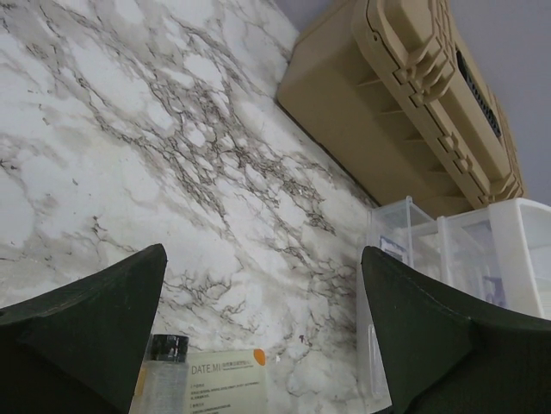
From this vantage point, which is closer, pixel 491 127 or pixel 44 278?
pixel 44 278

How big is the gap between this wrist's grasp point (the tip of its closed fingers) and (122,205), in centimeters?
20.0

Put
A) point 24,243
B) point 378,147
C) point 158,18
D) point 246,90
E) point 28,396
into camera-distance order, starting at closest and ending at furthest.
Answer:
point 28,396 < point 24,243 < point 158,18 < point 246,90 < point 378,147

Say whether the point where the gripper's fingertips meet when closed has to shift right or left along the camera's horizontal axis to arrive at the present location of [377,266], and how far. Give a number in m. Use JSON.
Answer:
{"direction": "right", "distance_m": 0.044}

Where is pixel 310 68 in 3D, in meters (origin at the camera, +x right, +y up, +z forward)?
(0.042, 0.188, 0.444)

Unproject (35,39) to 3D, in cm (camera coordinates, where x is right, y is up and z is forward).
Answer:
(-20.6, 14.6, 28.4)

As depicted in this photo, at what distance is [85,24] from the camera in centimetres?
32.0

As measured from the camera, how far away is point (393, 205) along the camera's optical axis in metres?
0.436

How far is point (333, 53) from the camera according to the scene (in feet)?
1.355

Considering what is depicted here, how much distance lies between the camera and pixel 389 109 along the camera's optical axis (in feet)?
1.467

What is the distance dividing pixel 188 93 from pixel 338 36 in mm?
205

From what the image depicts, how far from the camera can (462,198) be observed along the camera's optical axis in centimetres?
54.1

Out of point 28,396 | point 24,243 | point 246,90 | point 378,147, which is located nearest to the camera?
point 28,396

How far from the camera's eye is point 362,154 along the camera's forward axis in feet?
1.758

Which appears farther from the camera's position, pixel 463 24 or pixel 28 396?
pixel 463 24

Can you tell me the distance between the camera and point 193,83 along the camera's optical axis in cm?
39.6

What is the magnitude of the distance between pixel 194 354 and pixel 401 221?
28.8 centimetres

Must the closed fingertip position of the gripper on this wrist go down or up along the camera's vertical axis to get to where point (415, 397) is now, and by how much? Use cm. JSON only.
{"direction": "down", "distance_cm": 3.3}

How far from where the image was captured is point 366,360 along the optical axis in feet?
1.599

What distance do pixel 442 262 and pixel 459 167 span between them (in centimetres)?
14.1

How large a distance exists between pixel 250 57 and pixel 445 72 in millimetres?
262

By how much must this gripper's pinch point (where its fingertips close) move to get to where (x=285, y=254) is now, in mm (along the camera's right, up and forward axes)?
(16, -35, 278)

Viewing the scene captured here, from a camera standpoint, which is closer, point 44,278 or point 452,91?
point 44,278

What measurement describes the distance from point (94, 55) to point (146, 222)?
0.167m

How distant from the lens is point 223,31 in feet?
1.510

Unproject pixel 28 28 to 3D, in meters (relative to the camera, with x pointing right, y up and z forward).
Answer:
(-0.211, 0.155, 0.283)

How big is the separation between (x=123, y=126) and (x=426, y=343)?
0.319m
